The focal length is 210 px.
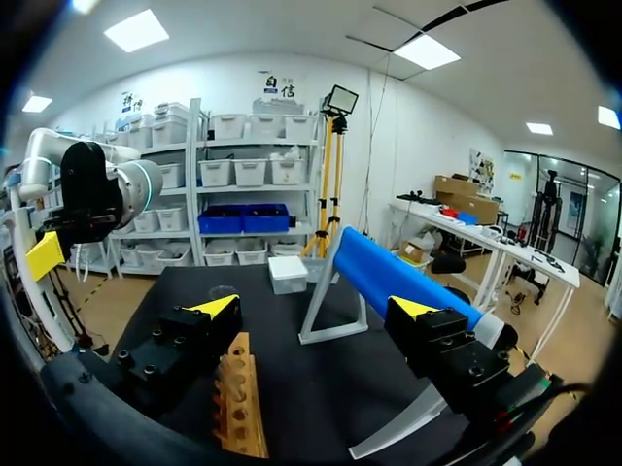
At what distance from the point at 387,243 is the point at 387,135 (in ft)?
4.994

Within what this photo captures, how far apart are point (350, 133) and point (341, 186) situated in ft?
2.284

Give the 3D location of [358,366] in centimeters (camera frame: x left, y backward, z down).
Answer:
(-8.6, -33.7, 28.1)

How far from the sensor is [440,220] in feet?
5.433

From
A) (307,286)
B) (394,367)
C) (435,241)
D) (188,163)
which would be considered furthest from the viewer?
(435,241)

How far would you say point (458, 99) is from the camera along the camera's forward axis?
2360 millimetres

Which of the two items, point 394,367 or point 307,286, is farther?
point 307,286

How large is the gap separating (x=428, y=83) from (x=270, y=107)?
2.367m

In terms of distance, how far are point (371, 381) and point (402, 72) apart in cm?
324.1

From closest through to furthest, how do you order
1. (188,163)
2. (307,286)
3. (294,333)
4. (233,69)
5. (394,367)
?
(394,367) → (294,333) → (307,286) → (188,163) → (233,69)

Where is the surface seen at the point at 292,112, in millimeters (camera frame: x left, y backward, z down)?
(267, -2085, -1323)

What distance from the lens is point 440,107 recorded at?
8.457 feet

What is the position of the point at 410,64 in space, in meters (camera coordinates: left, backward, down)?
(-1.229, -1.798, -2.097)

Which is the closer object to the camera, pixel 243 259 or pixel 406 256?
pixel 243 259

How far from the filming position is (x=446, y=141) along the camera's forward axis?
2.777 metres

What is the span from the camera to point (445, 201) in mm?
2764

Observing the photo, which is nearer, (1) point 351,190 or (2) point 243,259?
(2) point 243,259

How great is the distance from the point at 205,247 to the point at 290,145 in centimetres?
136.8

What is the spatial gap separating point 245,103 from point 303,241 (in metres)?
1.790

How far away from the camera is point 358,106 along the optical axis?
7.474 feet

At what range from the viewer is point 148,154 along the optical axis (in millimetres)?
1652

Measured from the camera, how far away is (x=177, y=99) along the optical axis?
1.667 meters

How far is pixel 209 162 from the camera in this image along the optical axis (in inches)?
59.19
